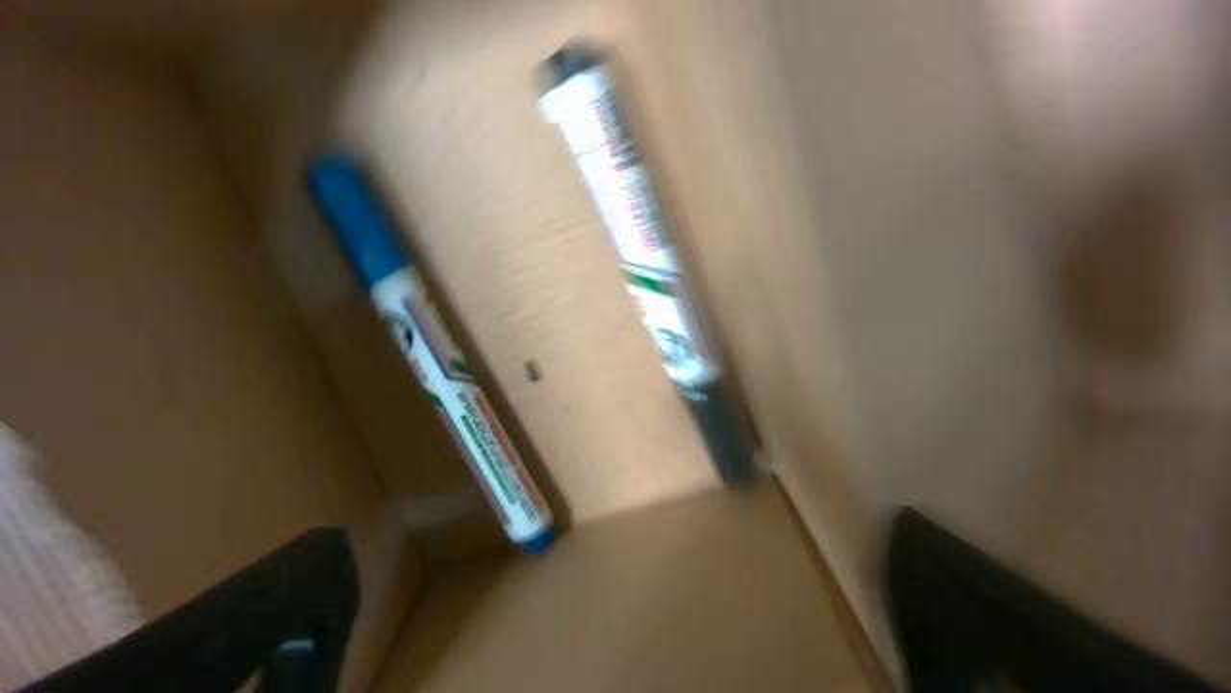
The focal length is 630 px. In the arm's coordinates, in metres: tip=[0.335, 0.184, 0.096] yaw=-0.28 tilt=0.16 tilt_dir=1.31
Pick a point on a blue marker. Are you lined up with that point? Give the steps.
Blue marker: pixel (343, 195)
Where the gripper would land: (612, 362)
Error right in the picture ≈ -0.078 m
Error up in the picture ≈ 0.051 m
Picture right, in the arm's axes = (cos(yaw), sin(yaw)) = (cos(-0.28), sin(-0.28)) = (0.961, -0.276)
Picture up, in the arm's axes = (-sin(yaw), cos(yaw)) = (0.276, 0.961)
Move = error right × picture right + error up × picture up = -0.078 × (0.961, -0.276) + 0.051 × (0.276, 0.961) = (-0.061, 0.071) m
Target = tip + move = (0.335, 0.184) + (-0.061, 0.071) = (0.274, 0.255) m
Distance to move = √((-0.061)² + 0.071²) = 0.094 m
Lined up (within 0.02 m)? 0.094 ≥ 0.02, so no
